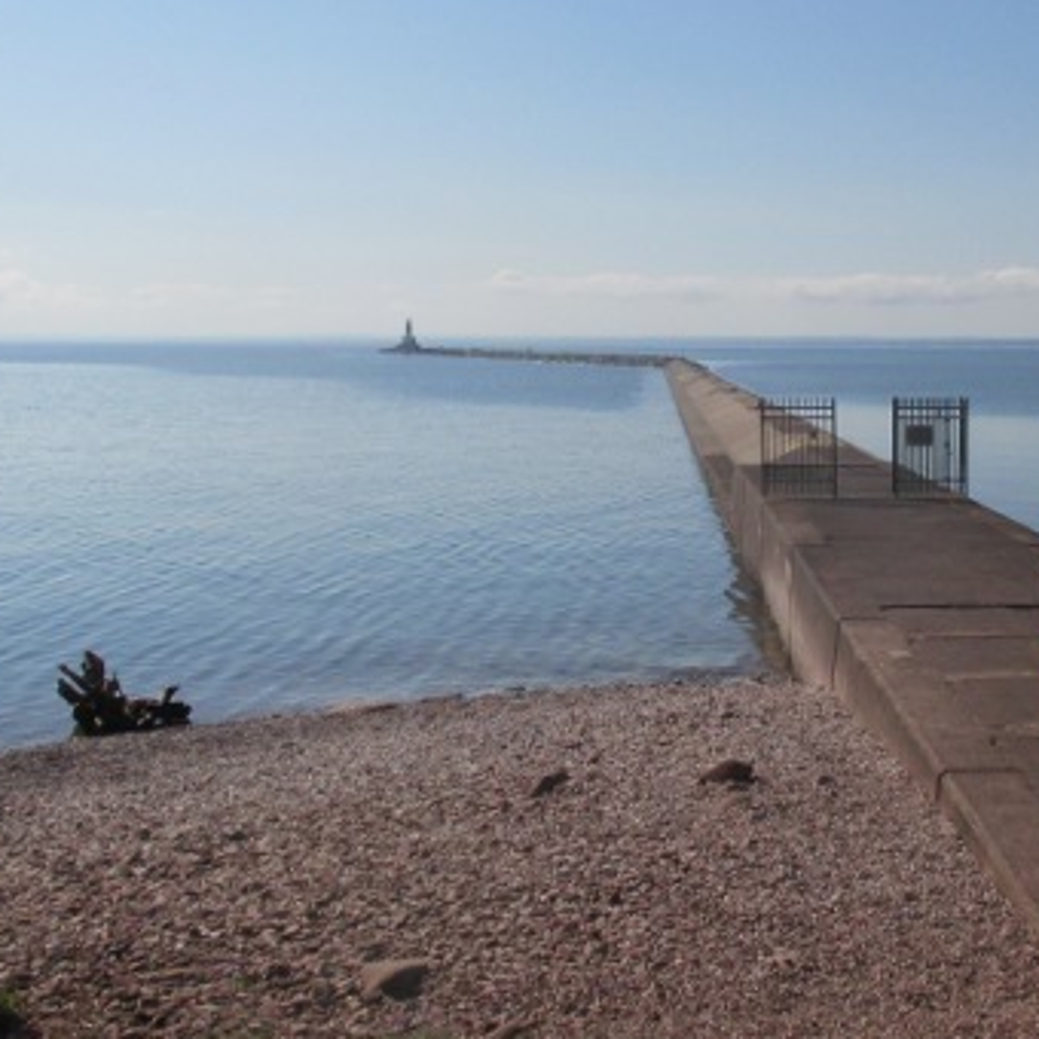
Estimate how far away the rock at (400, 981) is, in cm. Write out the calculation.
Endpoints: (360, 977), (430, 972)
Real span ≈ 30.8 cm
Span in the image = sqrt((430 - 360)^2 + (977 - 972)^2) = 70 px
Focal length ≈ 1560 px
Distance = focal length * real span / span in the image = 1560 * 30.8 / 70 = 686.4 cm
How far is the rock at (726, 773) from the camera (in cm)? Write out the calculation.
Endpoints: (699, 776), (755, 776)
Real span ≈ 35.8 cm
Span in the image = 755 - 699 = 56 px
Distance = focal length * real span / span in the image = 1560 * 35.8 / 56 = 997.3 cm
